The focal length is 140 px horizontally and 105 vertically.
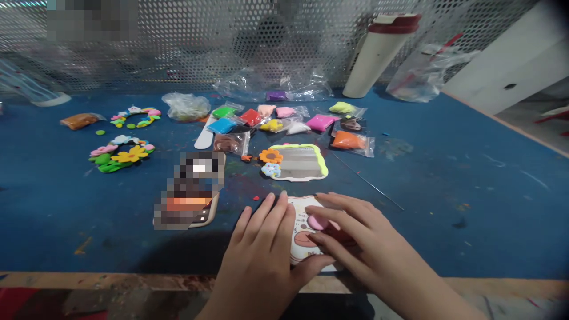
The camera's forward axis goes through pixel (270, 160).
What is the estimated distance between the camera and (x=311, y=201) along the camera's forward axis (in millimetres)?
205

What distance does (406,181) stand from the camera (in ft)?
0.76

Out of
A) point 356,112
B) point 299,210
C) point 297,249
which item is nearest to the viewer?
point 297,249

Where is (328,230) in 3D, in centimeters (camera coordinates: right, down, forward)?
(7.3, 11.6, 17.6)

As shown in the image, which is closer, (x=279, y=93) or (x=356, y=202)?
(x=356, y=202)

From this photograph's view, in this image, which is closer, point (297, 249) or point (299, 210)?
point (297, 249)

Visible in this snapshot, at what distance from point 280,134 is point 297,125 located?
4.5 centimetres

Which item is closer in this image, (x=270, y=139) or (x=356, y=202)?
(x=356, y=202)

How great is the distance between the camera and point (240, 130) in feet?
0.96

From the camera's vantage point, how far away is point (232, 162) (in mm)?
266

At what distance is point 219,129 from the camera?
0.31 meters

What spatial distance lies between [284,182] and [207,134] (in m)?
0.22

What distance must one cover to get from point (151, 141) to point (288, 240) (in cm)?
36.7

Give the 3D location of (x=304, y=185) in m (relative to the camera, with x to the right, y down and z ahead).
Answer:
(0.056, 0.055, 0.228)

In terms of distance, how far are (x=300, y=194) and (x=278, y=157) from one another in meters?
0.09

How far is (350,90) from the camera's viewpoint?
1.345 ft

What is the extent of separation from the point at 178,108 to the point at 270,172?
0.31m

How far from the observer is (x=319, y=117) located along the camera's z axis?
0.33m

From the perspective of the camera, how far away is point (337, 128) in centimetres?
29.9

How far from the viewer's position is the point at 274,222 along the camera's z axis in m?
0.16

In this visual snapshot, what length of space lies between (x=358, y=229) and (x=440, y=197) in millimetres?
185

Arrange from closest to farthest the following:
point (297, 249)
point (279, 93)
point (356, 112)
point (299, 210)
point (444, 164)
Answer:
point (297, 249)
point (299, 210)
point (444, 164)
point (356, 112)
point (279, 93)

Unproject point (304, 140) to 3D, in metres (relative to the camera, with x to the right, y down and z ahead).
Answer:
(0.074, -0.056, 0.302)
